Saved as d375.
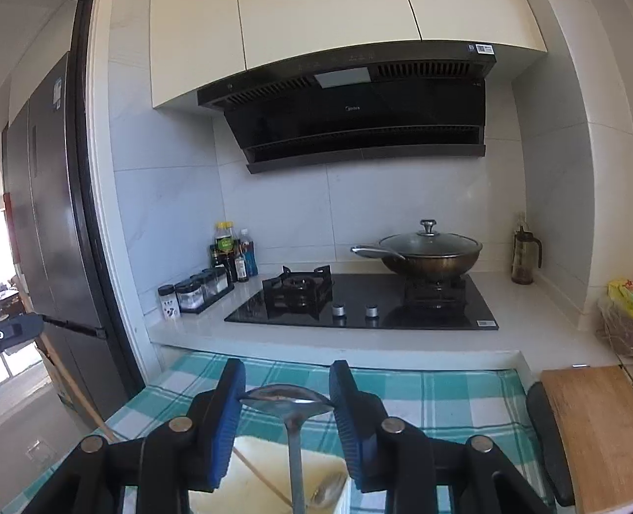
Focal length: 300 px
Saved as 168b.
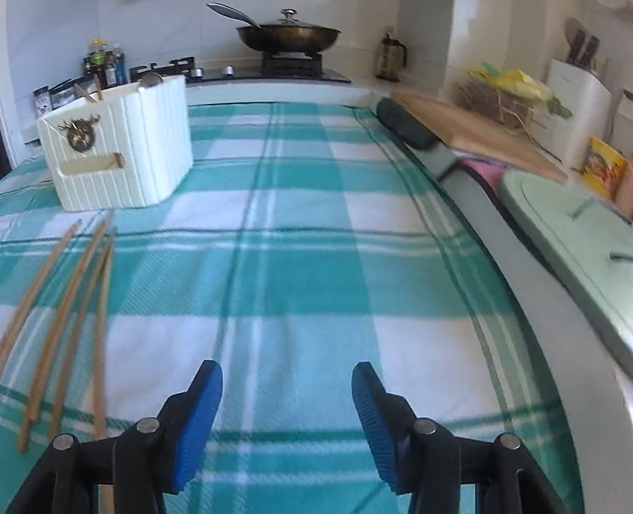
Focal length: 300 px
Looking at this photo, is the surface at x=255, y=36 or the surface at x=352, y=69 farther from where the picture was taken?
the surface at x=352, y=69
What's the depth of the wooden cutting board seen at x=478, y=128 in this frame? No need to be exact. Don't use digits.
thirty-eight centimetres
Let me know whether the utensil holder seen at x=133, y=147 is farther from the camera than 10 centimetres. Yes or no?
yes
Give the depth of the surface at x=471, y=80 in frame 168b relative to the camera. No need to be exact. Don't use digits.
sixty centimetres
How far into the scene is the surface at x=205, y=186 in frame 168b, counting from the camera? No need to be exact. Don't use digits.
thirty-one centimetres
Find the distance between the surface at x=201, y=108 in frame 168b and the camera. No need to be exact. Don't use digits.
sixty centimetres
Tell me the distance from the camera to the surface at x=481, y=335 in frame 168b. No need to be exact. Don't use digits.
eighteen centimetres
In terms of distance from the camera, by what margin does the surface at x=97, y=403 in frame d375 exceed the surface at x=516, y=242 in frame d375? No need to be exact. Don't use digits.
fourteen centimetres
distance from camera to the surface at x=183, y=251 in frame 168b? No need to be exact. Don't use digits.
twenty-three centimetres
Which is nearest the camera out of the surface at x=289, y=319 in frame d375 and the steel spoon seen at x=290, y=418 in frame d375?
the steel spoon seen at x=290, y=418 in frame d375
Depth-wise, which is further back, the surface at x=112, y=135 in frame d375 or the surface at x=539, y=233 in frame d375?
the surface at x=539, y=233 in frame d375
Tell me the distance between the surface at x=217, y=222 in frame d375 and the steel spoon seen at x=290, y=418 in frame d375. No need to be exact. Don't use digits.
one hundred twenty centimetres
